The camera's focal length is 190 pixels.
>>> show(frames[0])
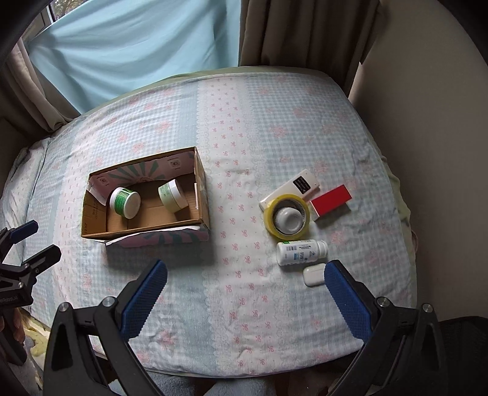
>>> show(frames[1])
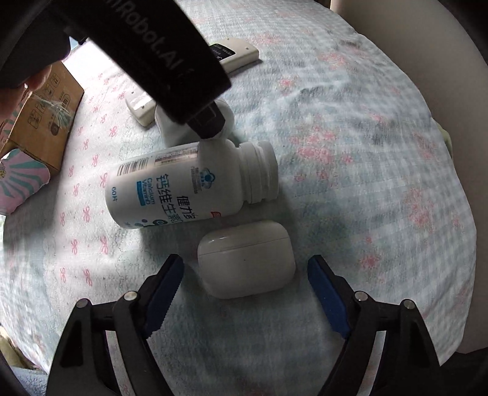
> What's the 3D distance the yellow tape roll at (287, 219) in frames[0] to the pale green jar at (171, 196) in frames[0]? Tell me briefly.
Roughly 24.4cm.
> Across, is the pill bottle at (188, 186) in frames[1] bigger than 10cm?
no
